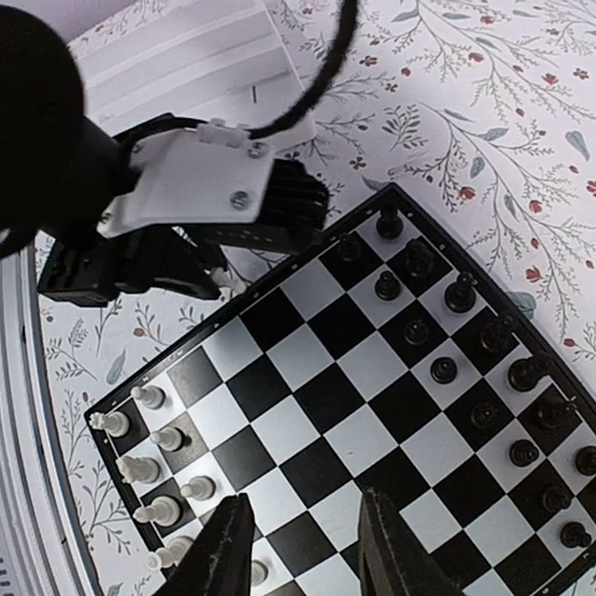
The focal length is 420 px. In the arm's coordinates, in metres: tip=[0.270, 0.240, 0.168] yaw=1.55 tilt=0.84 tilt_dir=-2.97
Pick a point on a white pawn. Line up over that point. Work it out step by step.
White pawn: at (114, 422)
Where the gripper would land: (354, 477)
Gap right in the picture ≈ -0.157 m
Gap up in the picture ≈ 0.033 m
Picture right, in the arm's axes = (cos(yaw), sin(yaw)) = (cos(1.55), sin(1.55)) = (0.021, 1.000)
Picture up, in the arm's axes = (-sin(yaw), cos(yaw)) = (-1.000, 0.021)
Move = gap right · picture right + gap up · picture up = -0.157 · (0.021, 1.000) + 0.033 · (-1.000, 0.021) = (-0.036, -0.156) m
Target = tip + move = (0.270, 0.240) + (-0.036, -0.156) = (0.234, 0.084) m
Length of the move = √((-0.036)² + (-0.156)²) = 0.160 m
Lined up before the move (within 0.02 m)? 0.160 ≥ 0.02, so no
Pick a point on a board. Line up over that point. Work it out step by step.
Board: at (304, 402)
Where the gripper would land: (354, 477)
Gap right in the picture ≈ -0.028 m
Gap up in the picture ≈ 0.045 m
Picture right, in the arm's axes = (cos(yaw), sin(yaw)) = (cos(1.55), sin(1.55)) = (0.021, 1.000)
Picture up, in the arm's axes = (-sin(yaw), cos(yaw)) = (-1.000, 0.021)
Move = gap right · picture right + gap up · picture up = -0.028 · (0.021, 1.000) + 0.045 · (-1.000, 0.021) = (-0.046, -0.027) m
Target = tip + move = (0.270, 0.240) + (-0.046, -0.027) = (0.224, 0.213) m
Length of the move = √((-0.046)² + (-0.027)²) = 0.053 m
Lined up before the move (within 0.02 m)? 0.053 ≥ 0.02, so no
